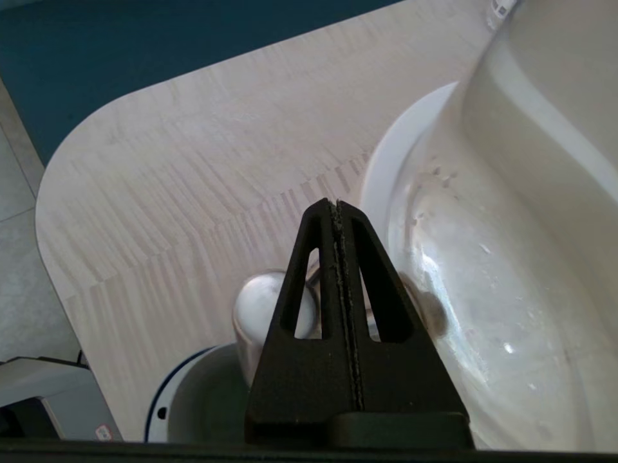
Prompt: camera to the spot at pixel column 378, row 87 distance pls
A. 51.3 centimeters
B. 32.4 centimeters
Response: A

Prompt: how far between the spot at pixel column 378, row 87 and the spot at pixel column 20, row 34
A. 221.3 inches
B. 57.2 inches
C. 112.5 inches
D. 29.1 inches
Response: D

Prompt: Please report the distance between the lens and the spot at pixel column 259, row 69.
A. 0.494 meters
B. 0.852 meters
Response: A

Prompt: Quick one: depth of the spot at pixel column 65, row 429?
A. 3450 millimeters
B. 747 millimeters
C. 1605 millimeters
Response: B

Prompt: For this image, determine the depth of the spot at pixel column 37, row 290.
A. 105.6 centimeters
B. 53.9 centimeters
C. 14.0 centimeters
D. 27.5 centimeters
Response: A

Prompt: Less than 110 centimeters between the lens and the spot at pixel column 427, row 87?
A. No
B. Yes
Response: B

